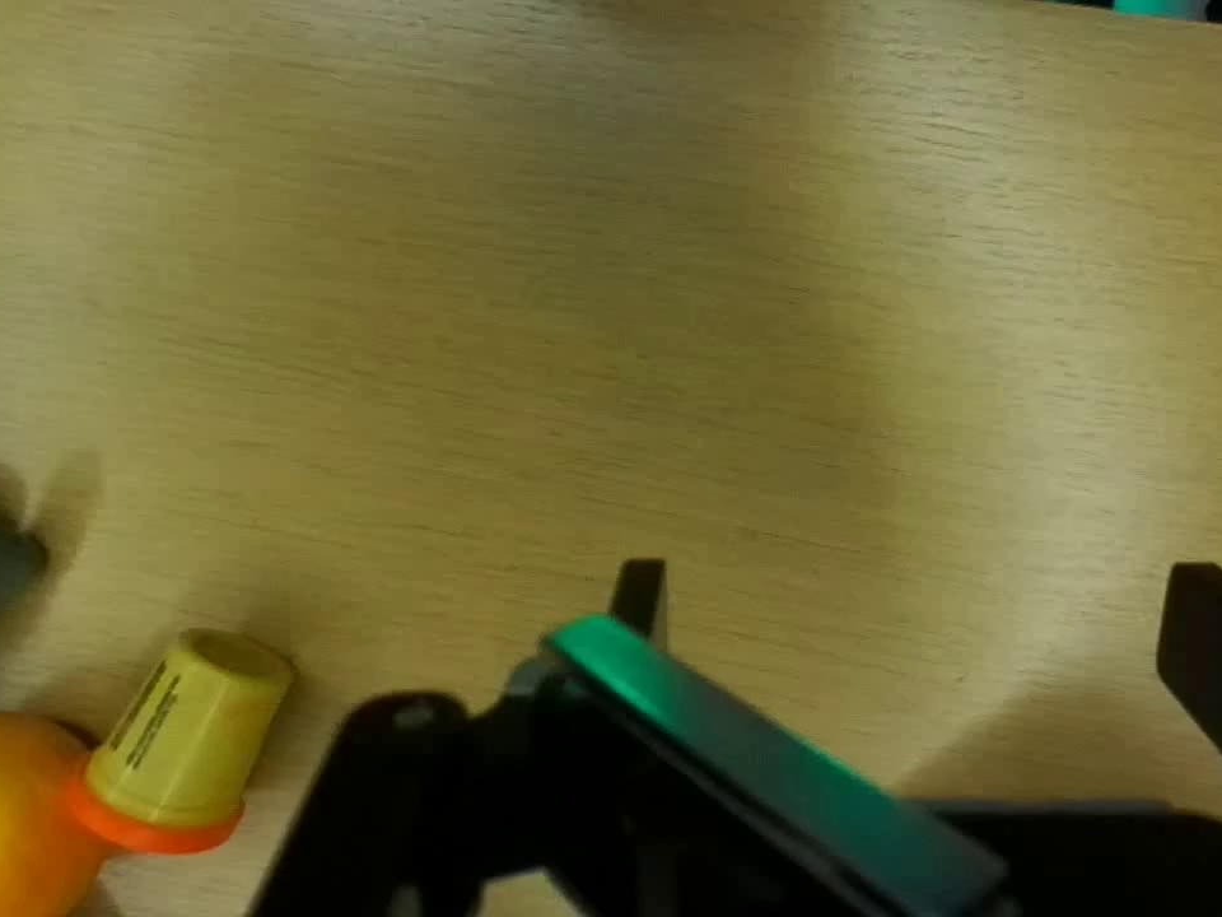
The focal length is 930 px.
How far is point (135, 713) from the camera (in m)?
0.284
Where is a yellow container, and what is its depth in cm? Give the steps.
Location: (158, 787)
Edges: (132, 704), (244, 783)
Apparent size = sqrt((244 - 132)^2 + (783 - 704)^2) = 137 px
Real size ≈ 4.1 cm
Depth = focal length * real size / apparent size = 930 * 4.1 / 137 = 27.8 cm
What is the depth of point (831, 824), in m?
0.081
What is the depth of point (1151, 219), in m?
0.291
